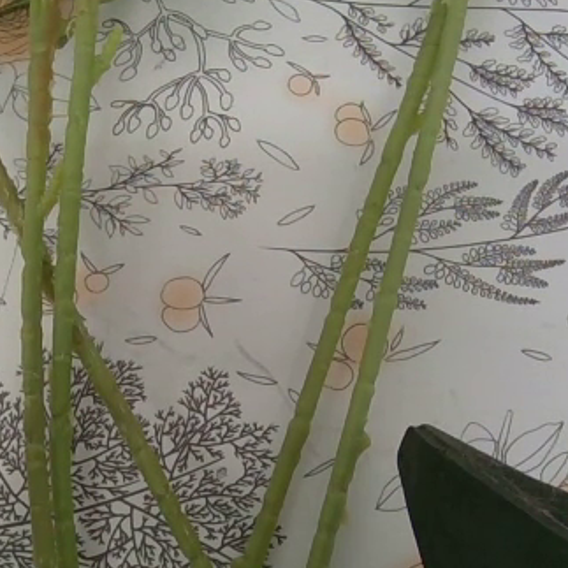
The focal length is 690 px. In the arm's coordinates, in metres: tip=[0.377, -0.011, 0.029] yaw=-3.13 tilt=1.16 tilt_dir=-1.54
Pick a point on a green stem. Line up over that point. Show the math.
Green stem: at (380, 326)
Spot straight below the gripper: (186, 453)
Offset right in the image: about 0.049 m
Offset up in the image: about 0.032 m
Image right, in the arm's axes = (cos(yaw), sin(yaw)) = (cos(-3.13), sin(-3.13)) = (-1.000, -0.012)
Image up, in the arm's axes = (-sin(yaw), cos(yaw)) = (0.012, -1.000)
Move = offset right * image right + offset up * image up = 0.049 * (-1.000, -0.012) + 0.032 * (0.012, -1.000) = (-0.049, -0.033) m
New position = tip + move = (0.377, -0.011) + (-0.049, -0.033) = (0.328, -0.044) m
Length of the move = sqrt((-0.049)^2 + (-0.033)^2) = 0.059 m
Lined up already (within 0.02 m)? 0.059 >= 0.02, so no
